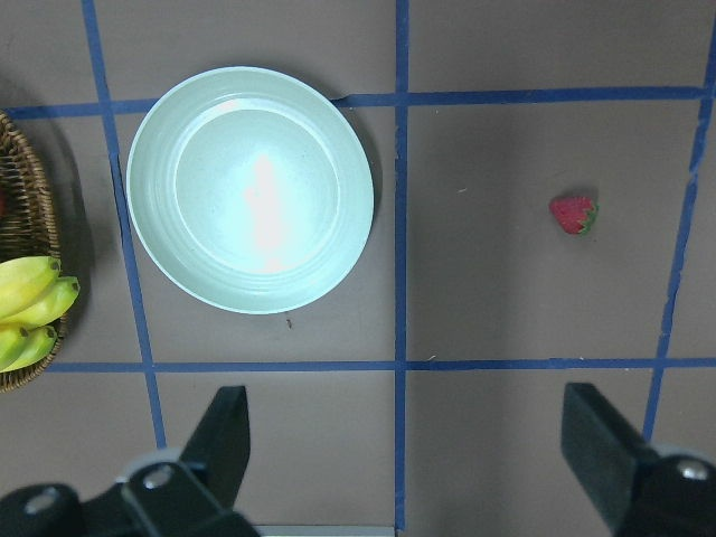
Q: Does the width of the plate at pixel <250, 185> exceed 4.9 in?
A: yes
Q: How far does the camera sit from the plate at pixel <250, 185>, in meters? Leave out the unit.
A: 0.430
